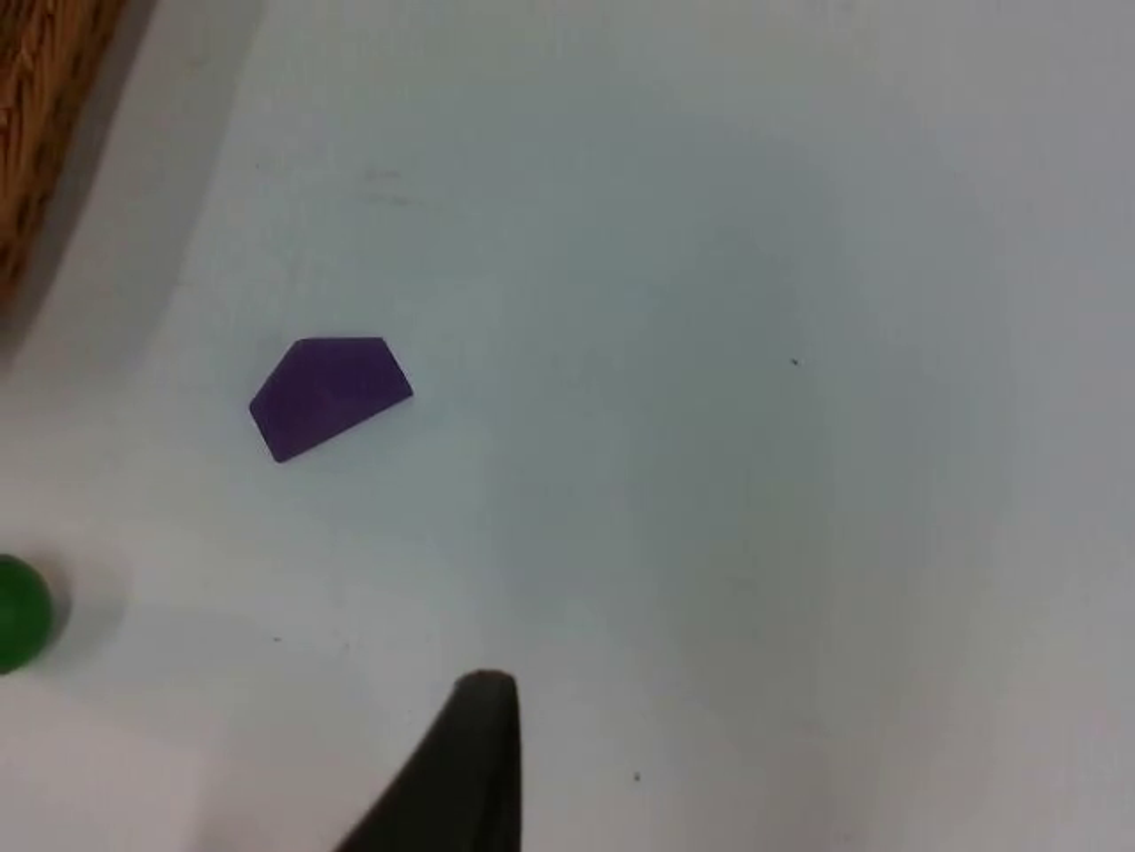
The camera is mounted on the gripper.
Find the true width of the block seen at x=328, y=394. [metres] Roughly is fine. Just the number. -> 0.04
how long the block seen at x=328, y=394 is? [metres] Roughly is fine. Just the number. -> 0.06
